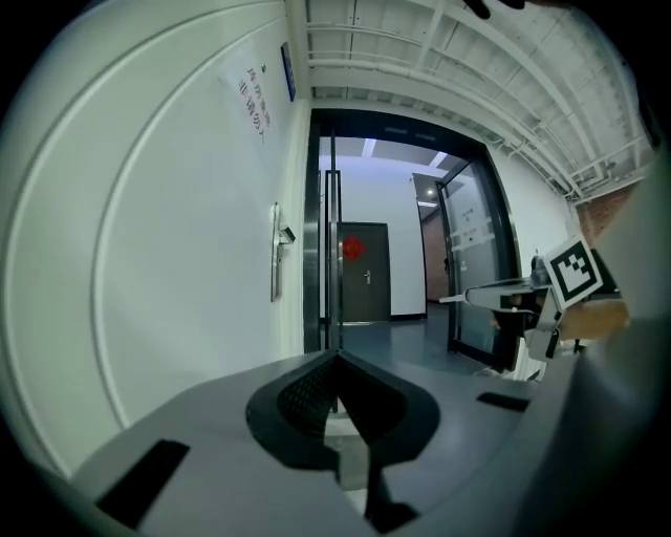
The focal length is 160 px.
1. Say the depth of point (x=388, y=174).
13.2ft
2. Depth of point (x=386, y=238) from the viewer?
12.4ft
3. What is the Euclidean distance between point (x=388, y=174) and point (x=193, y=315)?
16.5ft
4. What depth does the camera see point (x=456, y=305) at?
5.5ft
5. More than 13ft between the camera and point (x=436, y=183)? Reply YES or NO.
NO
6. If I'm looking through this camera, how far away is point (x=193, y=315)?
0.5ft
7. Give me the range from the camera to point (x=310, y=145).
3.3ft
